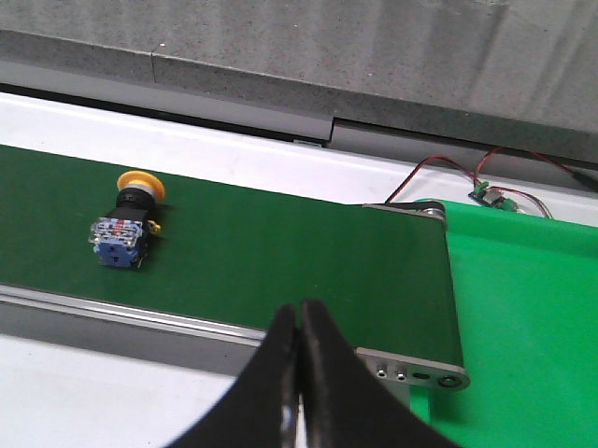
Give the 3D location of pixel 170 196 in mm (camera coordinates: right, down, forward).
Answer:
(-111, -15, 408)

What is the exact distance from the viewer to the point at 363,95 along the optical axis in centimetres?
53.5

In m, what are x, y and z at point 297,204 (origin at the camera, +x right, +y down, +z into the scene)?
(0.002, -0.008, 0.418)

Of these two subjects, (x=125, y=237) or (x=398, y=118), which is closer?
(x=125, y=237)

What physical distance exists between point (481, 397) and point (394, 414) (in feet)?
1.15

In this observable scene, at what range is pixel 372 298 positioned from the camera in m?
0.35

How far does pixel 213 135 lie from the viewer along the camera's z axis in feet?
1.96

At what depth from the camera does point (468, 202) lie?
0.55 m

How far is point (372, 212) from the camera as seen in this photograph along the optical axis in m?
0.42

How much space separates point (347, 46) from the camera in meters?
0.63

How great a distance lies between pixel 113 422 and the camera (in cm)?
33.0

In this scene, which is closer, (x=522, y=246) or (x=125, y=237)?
(x=125, y=237)

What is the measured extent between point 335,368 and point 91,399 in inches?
12.68

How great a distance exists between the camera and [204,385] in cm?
35.8

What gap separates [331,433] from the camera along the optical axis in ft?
0.20

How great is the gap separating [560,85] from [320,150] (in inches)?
12.75

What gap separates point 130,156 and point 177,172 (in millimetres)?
64

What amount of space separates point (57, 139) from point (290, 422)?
580 mm

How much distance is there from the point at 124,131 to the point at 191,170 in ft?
0.37

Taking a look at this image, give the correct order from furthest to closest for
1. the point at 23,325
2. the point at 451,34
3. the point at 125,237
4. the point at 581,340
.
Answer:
the point at 451,34, the point at 581,340, the point at 23,325, the point at 125,237

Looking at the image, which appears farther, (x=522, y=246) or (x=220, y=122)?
(x=220, y=122)

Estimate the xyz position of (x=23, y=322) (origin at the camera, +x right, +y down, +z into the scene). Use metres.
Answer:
(-0.207, 0.083, 0.354)

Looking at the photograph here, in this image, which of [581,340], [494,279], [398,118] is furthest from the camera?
[398,118]
